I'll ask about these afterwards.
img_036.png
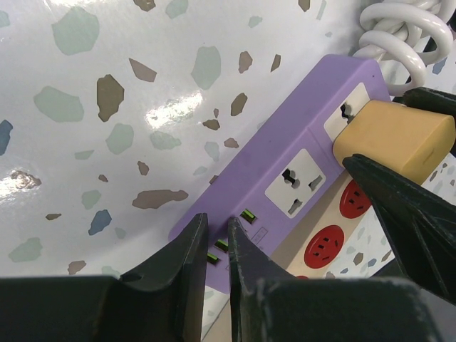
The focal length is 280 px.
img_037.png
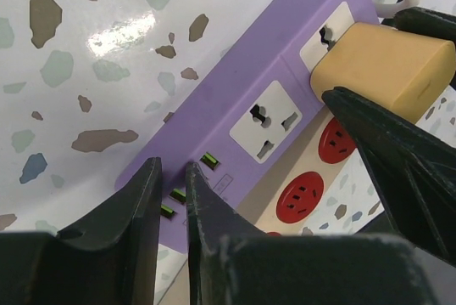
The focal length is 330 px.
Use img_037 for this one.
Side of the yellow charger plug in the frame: right.
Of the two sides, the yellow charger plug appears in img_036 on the right.
